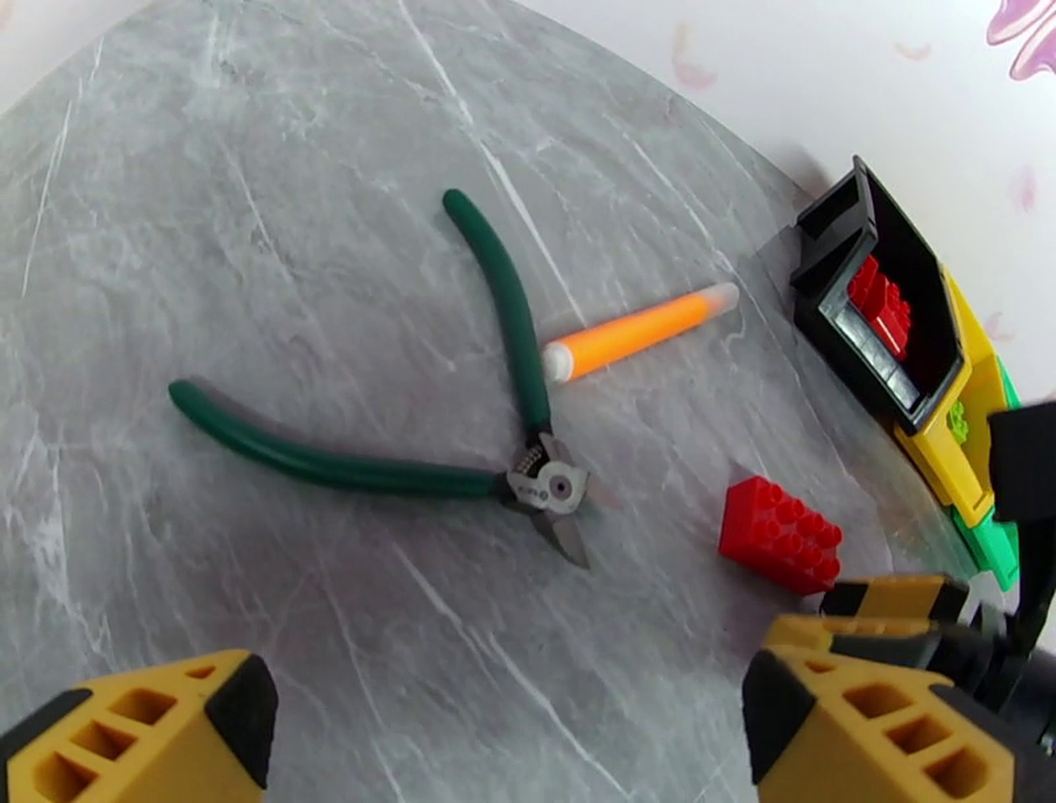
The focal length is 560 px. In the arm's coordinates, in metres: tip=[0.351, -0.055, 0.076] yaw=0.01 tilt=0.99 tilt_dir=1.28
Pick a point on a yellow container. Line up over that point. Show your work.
Yellow container: pixel (955, 469)
Spot straight below the gripper: (417, 674)
Offset right in the picture ≈ 0.357 m
Offset up in the picture ≈ 0.097 m
Picture right, in the arm's axes = (cos(yaw), sin(yaw)) = (cos(0.01), sin(0.01)) = (1.000, 0.010)
Picture up, in the arm's axes = (-sin(yaw), cos(yaw)) = (-0.010, 1.000)
Move = offset right × picture right + offset up × picture up = 0.357 × (1.000, 0.010) + 0.097 × (-0.010, 1.000) = (0.356, 0.101) m
Target = tip + move = (0.351, -0.055) + (0.356, 0.101) = (0.707, 0.046) m
Length of the move = √(0.356² + 0.101²) = 0.370 m
Already lined up (within 0.02 m)? 0.370 ≥ 0.02, so no
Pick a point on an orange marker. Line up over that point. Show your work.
Orange marker: pixel (588, 349)
Spot straight below the gripper: (417, 674)
Offset right in the picture ≈ 0.054 m
Offset up in the picture ≈ 0.116 m
Picture right, in the arm's axes = (cos(yaw), sin(yaw)) = (cos(0.01), sin(0.01)) = (1.000, 0.010)
Picture up, in the arm's axes = (-sin(yaw), cos(yaw)) = (-0.010, 1.000)
Move = offset right × picture right + offset up × picture up = 0.054 × (1.000, 0.010) + 0.116 × (-0.010, 1.000) = (0.053, 0.117) m
Target = tip + move = (0.351, -0.055) + (0.053, 0.117) = (0.404, 0.062) m
Length of the move = √(0.053² + 0.117²) = 0.128 m
Already lined up (within 0.02 m)? 0.128 ≥ 0.02, so no
